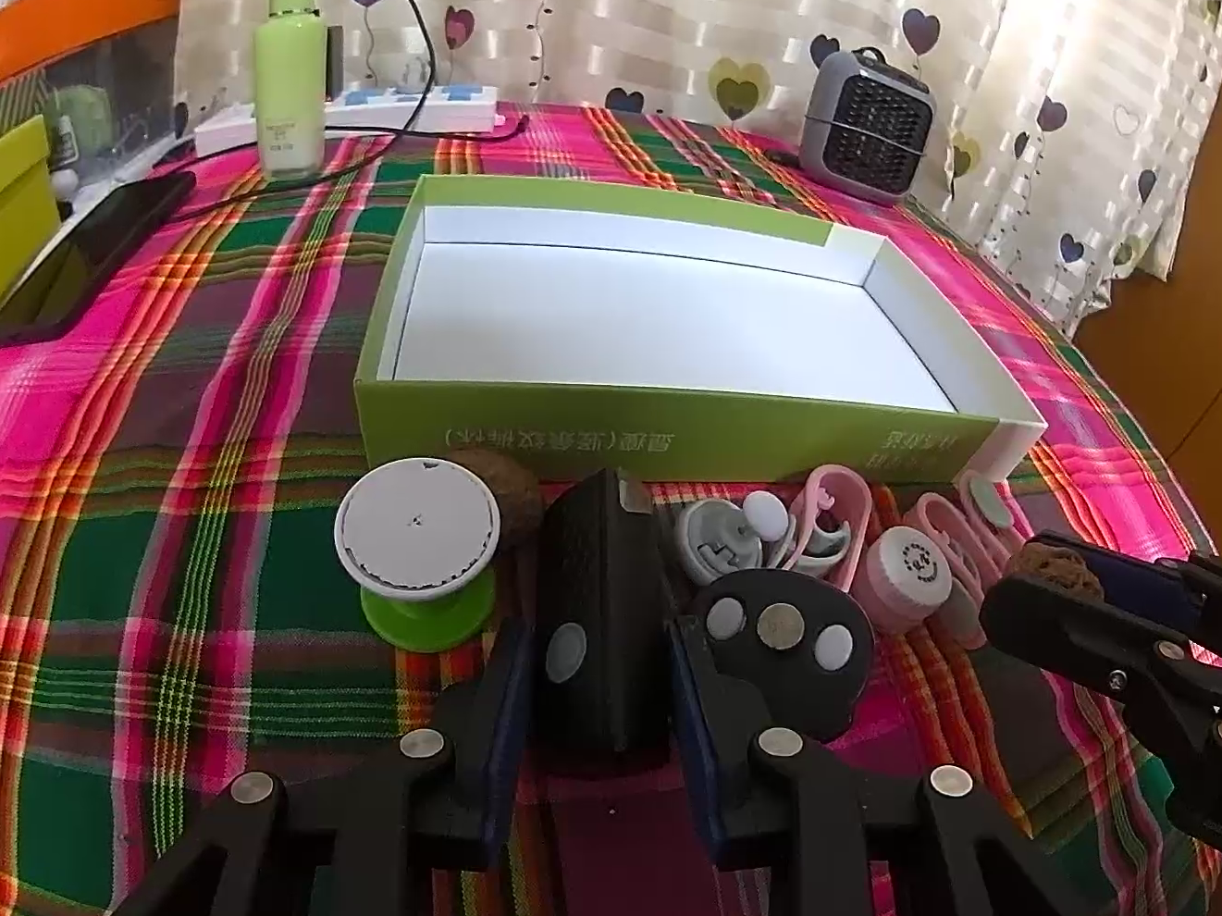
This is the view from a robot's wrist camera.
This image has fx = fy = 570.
the grey cap range from camera:
5.5 inches
the black wedge-shaped case real width:
1.1 inches
the green bottle or the black wedge-shaped case farther away:
The green bottle
closest between the white-and-green spool and the pink round tin:
The white-and-green spool
